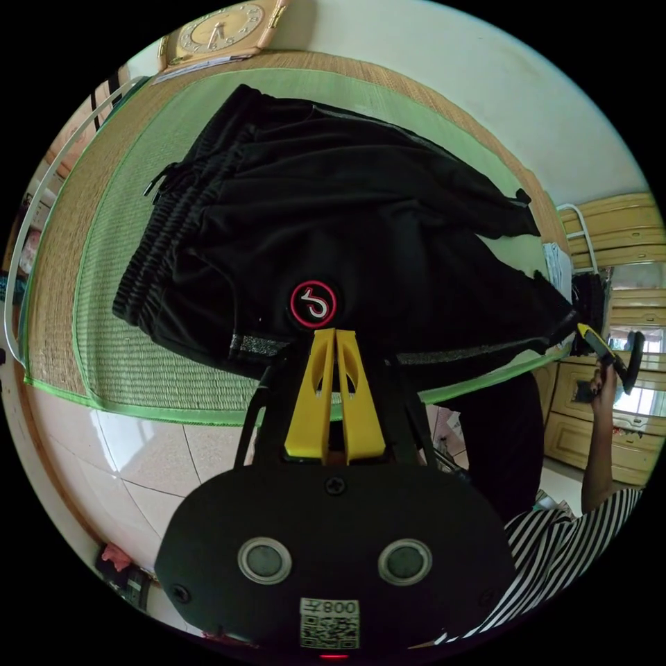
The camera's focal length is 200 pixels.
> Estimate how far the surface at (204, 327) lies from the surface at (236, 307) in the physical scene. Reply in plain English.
I'd say 31 mm.
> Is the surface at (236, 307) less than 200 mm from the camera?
yes
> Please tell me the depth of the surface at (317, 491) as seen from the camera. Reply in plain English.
45 mm from the camera.
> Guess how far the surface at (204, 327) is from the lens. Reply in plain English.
Roughly 137 mm from the viewpoint.
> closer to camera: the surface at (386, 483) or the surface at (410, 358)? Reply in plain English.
Closer: the surface at (386, 483)
